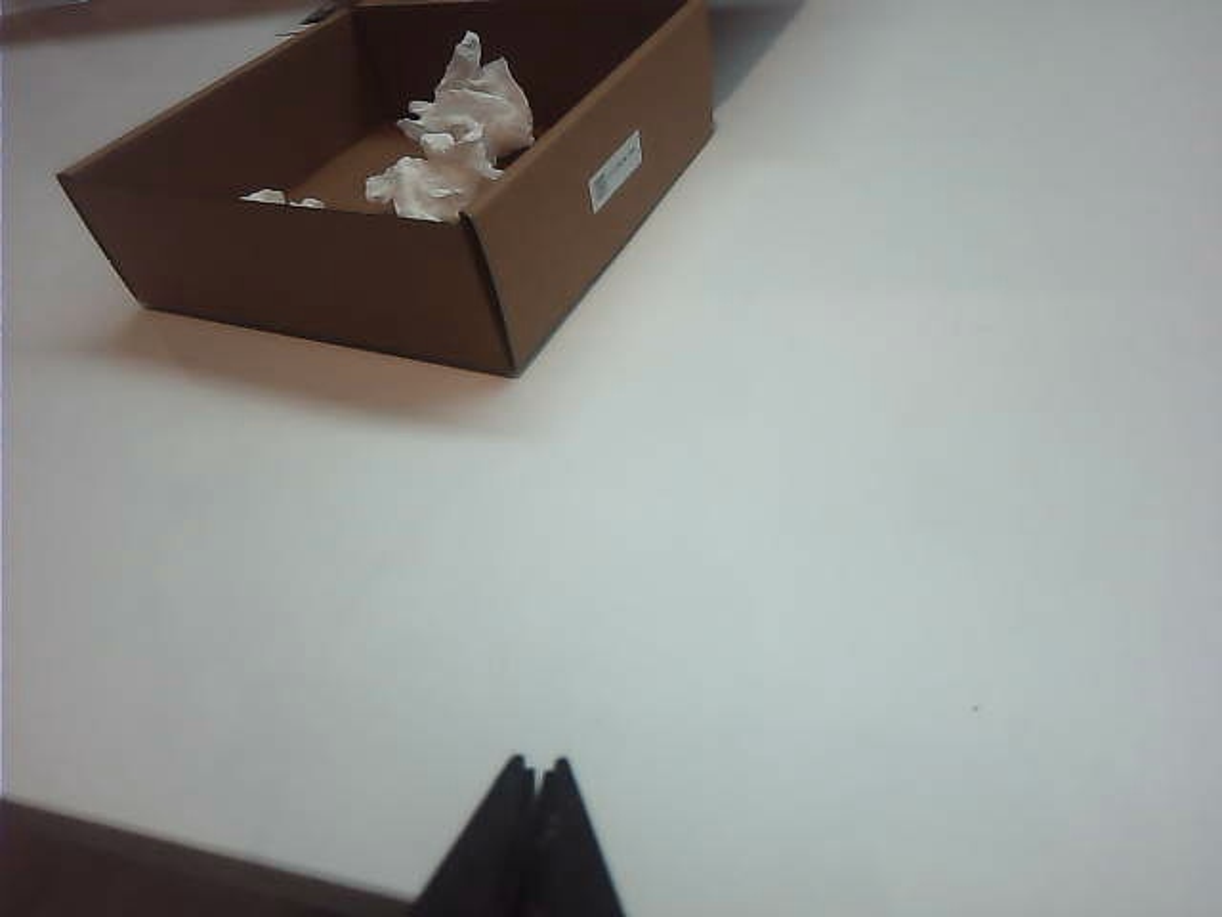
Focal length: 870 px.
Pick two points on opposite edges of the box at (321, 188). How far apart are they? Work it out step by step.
Actual span ≈ 24.0 cm
Opposite edges: (65, 188), (667, 188)
Apparent span = 667 - 65 = 602 px
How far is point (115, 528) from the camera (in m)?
0.284
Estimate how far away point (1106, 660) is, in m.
0.194
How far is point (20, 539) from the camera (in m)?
0.289
